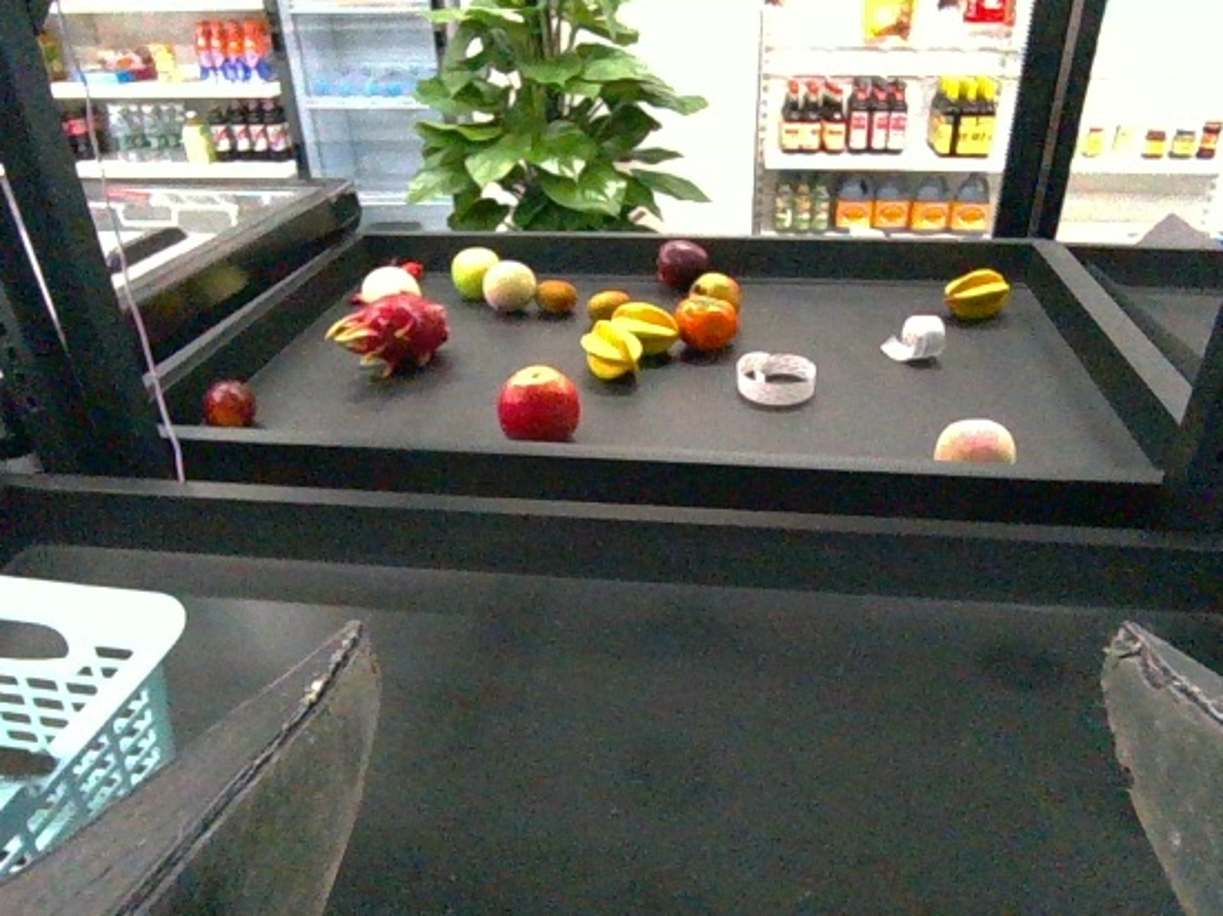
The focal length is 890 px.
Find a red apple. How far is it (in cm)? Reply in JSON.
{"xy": [541, 407], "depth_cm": 98.4}
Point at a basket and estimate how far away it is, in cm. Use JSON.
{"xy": [92, 708], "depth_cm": 48.4}
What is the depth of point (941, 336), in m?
1.159
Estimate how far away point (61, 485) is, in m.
0.840
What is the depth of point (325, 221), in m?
1.477
